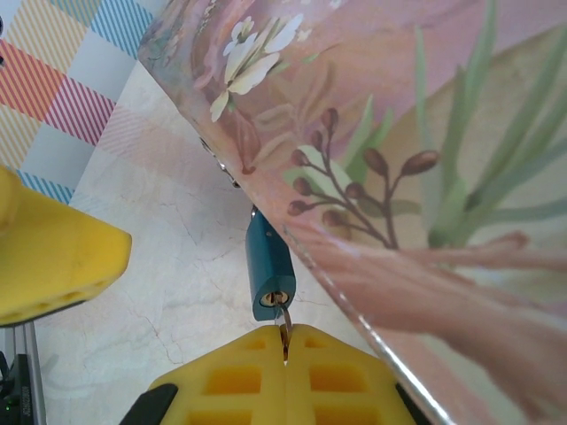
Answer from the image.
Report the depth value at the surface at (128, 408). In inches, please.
Estimated at 9.1in.
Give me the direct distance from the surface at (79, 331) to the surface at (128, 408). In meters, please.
They're about 0.147m apart.
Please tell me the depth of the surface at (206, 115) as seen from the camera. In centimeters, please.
I'd say 9.8cm.
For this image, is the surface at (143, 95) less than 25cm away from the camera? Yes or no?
no
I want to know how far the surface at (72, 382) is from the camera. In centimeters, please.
Depth: 31.1cm.
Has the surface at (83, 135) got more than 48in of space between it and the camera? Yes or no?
no
